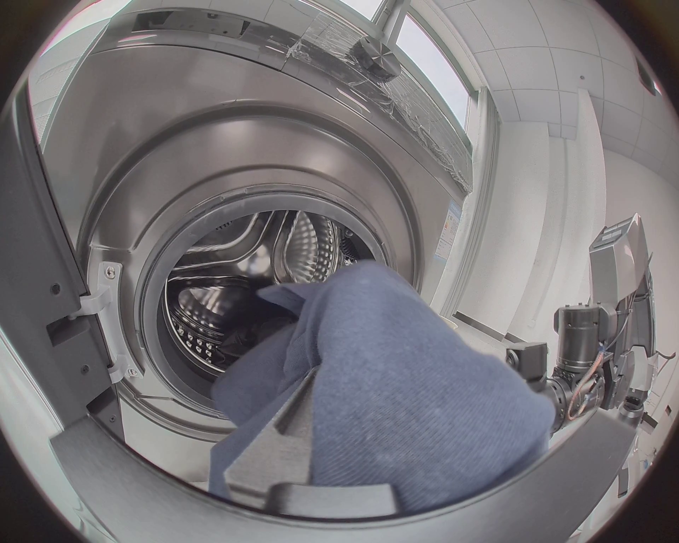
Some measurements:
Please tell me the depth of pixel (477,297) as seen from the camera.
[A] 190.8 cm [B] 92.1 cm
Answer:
[A]
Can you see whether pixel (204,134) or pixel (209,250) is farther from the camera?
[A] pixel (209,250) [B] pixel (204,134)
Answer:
[A]
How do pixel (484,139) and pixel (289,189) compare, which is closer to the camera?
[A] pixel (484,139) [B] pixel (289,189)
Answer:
[B]
